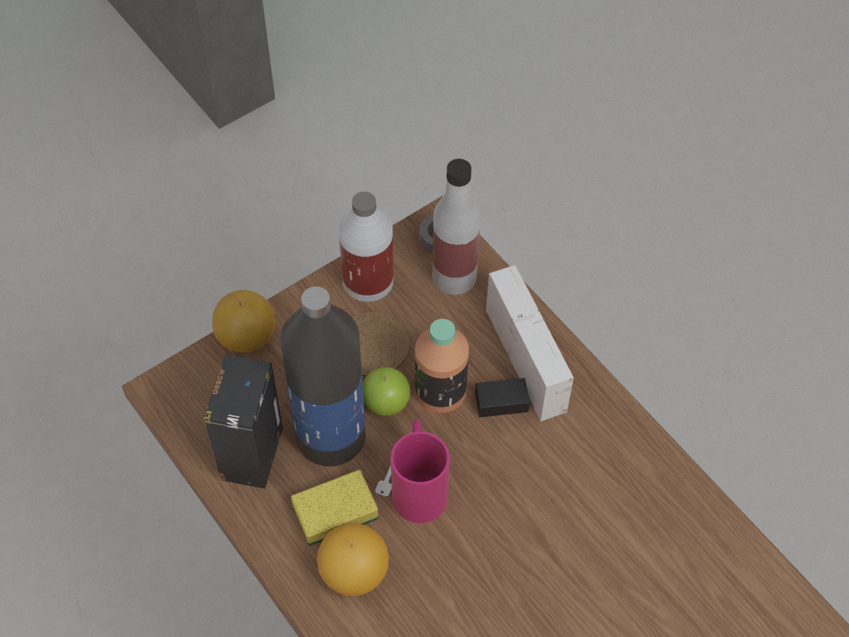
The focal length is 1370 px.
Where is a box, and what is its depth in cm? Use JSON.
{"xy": [244, 420], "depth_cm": 154.5}
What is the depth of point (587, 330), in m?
2.709
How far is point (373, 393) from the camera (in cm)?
169.4
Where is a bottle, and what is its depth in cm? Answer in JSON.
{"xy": [324, 380], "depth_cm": 151.7}
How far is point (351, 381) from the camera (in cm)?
154.9
